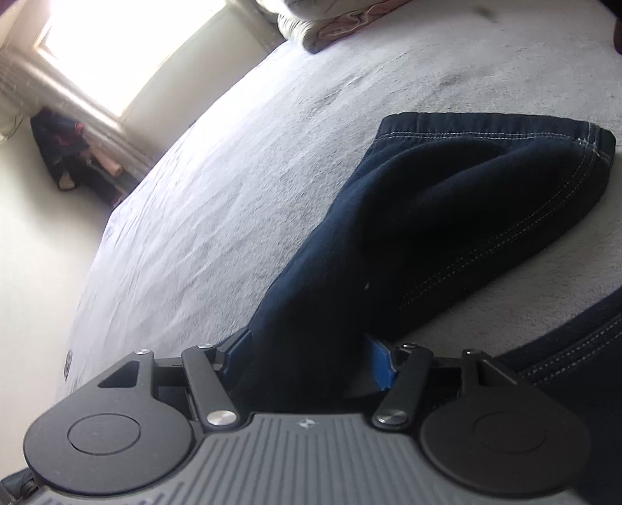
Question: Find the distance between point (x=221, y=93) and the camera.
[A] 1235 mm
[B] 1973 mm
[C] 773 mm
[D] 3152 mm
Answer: [B] 1973 mm

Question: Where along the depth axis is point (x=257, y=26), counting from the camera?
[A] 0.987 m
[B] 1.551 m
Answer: [B] 1.551 m

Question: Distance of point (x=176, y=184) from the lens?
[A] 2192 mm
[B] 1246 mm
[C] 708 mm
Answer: [C] 708 mm

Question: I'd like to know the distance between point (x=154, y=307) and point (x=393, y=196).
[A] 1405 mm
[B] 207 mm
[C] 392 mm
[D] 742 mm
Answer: [C] 392 mm

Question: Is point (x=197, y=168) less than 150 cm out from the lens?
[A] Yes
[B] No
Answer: [A] Yes

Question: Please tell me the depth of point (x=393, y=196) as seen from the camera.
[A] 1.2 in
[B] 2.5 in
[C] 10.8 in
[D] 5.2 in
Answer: [D] 5.2 in

